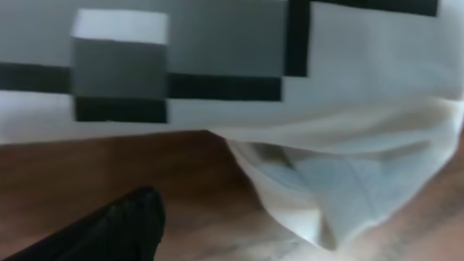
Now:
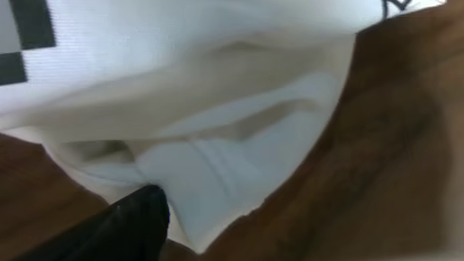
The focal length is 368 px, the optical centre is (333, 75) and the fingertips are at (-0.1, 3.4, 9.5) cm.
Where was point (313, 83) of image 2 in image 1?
[448, 127]
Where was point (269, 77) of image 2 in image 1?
[423, 119]
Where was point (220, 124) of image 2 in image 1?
[374, 150]
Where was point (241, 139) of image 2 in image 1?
[382, 162]
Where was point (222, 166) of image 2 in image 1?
[368, 181]
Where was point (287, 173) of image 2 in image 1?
[411, 193]
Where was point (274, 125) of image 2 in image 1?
[411, 156]
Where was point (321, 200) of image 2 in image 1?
[418, 218]
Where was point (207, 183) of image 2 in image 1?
[353, 193]
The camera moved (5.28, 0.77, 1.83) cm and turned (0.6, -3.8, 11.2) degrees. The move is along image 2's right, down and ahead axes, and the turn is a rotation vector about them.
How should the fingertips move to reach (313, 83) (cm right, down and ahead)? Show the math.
In image 1: (448, 127)
Lens distortion: small
Without the rotation = (448, 127) rotated by (-0.6, 3.8, -11.2) degrees = (484, 106)
Disparity in x = 484 - 313 = 171 px
Pixels from centre = 484 - 333 = 151 px
Depth = (focal length * move right - pixels from centre * move ahead) / disparity = (368 * 5.28 - 151 * 1.83) / 171 = (1943.04 - 276.33) / 171 = 1666.71 / 171 = 9.7 cm
Right of the camera = (x - centre x) * depth / focal length = (313 - 333) * 9.7 / 368 = -0.5 cm
Down from the camera = (y - centre y) * depth / focal length = (83 - 75) * 9.7 / 368 = 0.2 cm
From the fingertips = (right, down, depth) - fingertips = (-0.5, 0.2, 9.7) - (-0.1, 3.4, 9.5) = (-0.4, -3.2, 0.2) cm
Is that point where the fingertips would close? no
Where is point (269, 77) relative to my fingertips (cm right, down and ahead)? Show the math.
In image 1: (423, 119)
Lens distortion: small
Without the rotation = (423, 119) rotated by (-0.6, 3.8, -11.2) degrees = (457, 103)
Disparity in x = 457 - 269 = 188 px
Pixels from centre = 457 - 333 = 124 px
Depth = (focal length * move right - pixels from centre * move ahead) / disparity = (368 * 5.28 - 124 * 1.83) / 188 = (1943.04 - 226.92) / 188 = 1716.12 / 188 = 9.1 cm
Right of the camera = (x - centre x) * depth / focal length = (269 - 333) * 9.1 / 368 = -1.6 cm
Down from the camera = (y - centre y) * depth / focal length = (77 - 75) * 9.1 / 368 = 0.0 cm
From the fingertips = (right, down, depth) - fingertips = (-1.6, 0.0, 9.1) - (-0.1, 3.4, 9.5) = (-1.5, -3.4, -0.4) cm
Is that point where the fingertips would close? no
